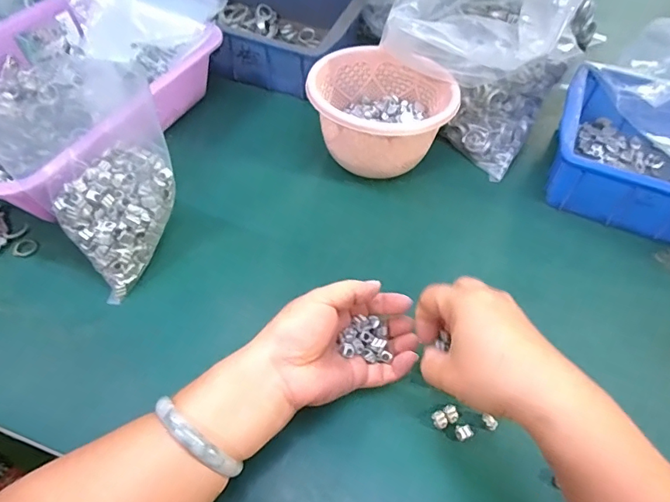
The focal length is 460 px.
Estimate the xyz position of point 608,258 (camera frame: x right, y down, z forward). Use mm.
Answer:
(262, 7, 436)

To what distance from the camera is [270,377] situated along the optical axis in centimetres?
29.5

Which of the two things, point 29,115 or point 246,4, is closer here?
point 29,115

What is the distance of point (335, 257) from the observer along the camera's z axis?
0.438 metres

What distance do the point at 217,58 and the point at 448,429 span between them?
0.502m

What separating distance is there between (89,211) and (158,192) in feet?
0.183

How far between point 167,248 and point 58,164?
0.372ft

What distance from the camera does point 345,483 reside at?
1.047 ft

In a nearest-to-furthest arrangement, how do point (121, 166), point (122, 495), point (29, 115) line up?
point (122, 495) → point (121, 166) → point (29, 115)

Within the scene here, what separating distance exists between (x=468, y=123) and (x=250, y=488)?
1.387 feet

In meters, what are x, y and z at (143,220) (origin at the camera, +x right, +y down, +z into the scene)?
(-0.160, -0.025, 0.389)

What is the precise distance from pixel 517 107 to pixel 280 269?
0.326 m

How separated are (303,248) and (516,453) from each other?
24.5 cm

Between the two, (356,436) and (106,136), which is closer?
(356,436)

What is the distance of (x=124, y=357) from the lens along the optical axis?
0.378 metres

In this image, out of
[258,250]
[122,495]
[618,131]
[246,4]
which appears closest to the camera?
[122,495]

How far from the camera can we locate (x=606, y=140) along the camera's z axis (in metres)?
0.532

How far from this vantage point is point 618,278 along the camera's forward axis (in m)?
0.424

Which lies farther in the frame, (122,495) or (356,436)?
(356,436)

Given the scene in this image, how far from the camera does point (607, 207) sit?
45.3 cm

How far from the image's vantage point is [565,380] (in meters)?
0.240

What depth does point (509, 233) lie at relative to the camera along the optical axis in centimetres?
45.9

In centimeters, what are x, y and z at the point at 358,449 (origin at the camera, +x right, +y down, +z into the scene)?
(1.7, 14.2, 33.1)
